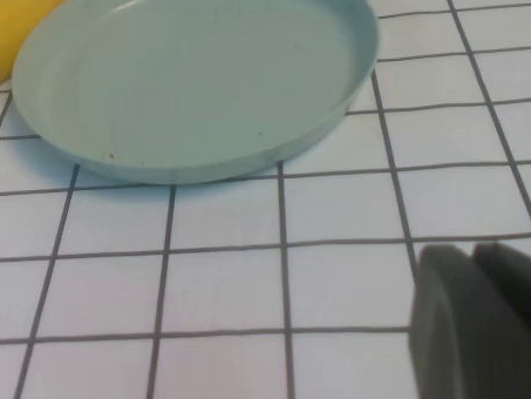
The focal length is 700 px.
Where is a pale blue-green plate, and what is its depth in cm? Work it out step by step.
Location: (192, 66)
Opposite edges: (14, 94), (377, 42)
Size in the image = sqrt((377 - 14)**2 + (94 - 42)**2) = 367 px
Actual size ~ 18.2 cm
Distance = focal length * actual size / size in the image = 700 * 18.2 / 367 = 34.7 cm
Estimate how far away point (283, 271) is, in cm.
27.6
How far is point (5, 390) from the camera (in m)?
0.254
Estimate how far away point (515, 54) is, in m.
0.356
